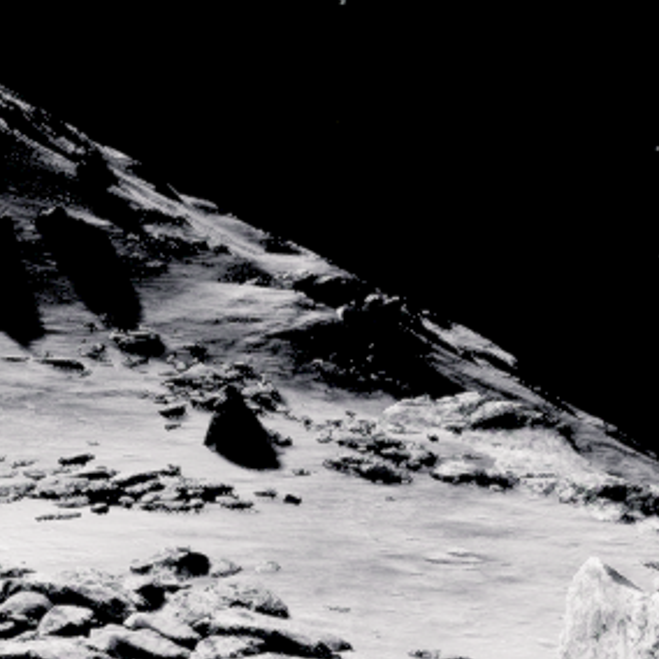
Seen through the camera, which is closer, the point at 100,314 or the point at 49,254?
the point at 100,314

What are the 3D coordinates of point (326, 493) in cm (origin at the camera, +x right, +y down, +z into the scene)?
(6, 525, 2478)

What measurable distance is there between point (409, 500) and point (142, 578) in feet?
43.3

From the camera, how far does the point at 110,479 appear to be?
2280 centimetres

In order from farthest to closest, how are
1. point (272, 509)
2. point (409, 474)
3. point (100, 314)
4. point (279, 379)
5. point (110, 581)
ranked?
1. point (100, 314)
2. point (279, 379)
3. point (409, 474)
4. point (272, 509)
5. point (110, 581)

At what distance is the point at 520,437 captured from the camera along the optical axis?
3774 centimetres

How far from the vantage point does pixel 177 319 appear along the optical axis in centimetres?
4752

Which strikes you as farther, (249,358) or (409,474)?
(249,358)

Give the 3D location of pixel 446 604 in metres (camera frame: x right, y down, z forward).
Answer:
(2.57, 5.77, 16.02)

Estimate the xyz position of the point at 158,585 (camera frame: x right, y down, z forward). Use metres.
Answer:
(-2.81, 4.36, 13.64)

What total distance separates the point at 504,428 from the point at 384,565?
73.1 feet

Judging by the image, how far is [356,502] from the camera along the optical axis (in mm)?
24220

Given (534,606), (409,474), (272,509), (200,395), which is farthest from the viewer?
(200,395)

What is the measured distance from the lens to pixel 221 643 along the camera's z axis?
1010cm

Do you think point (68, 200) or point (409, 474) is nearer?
point (409, 474)

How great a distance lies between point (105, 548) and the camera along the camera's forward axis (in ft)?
55.3

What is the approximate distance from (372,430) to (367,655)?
21.5 meters

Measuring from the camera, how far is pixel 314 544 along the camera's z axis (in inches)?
739

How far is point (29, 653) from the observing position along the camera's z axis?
26.2 feet

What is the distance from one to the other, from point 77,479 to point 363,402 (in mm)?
20522

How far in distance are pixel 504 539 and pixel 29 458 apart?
15.7m

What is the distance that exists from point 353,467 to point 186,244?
1507 inches

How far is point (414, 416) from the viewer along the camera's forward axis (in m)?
39.6
